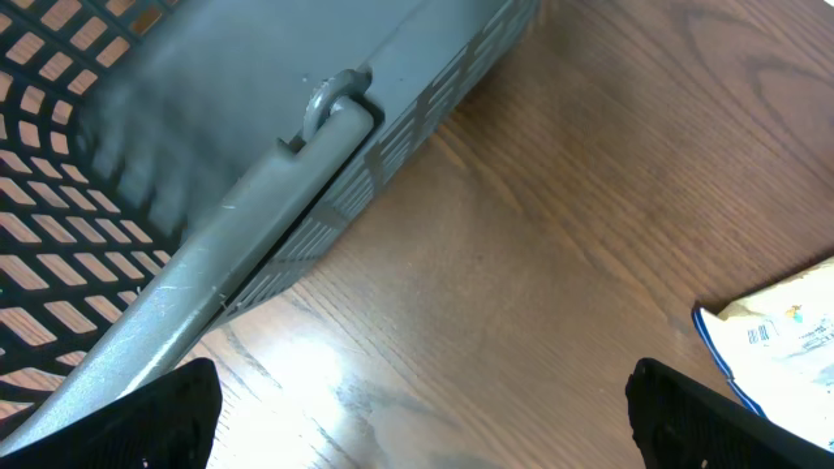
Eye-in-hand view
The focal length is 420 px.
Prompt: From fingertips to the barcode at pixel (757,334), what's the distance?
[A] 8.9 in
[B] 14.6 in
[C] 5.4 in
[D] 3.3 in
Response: B

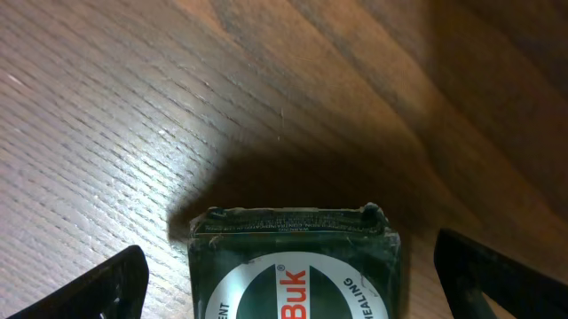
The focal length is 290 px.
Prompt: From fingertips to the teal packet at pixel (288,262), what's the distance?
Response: 0.6 in.

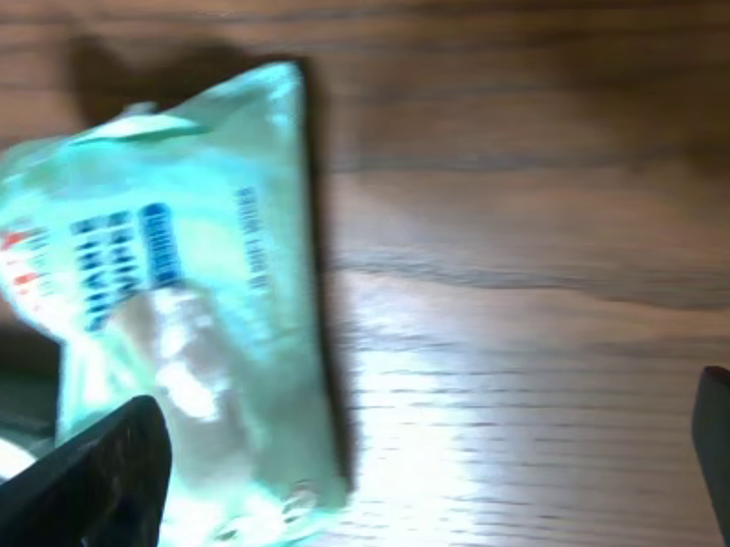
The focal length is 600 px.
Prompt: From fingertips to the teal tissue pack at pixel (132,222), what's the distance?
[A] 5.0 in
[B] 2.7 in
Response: B

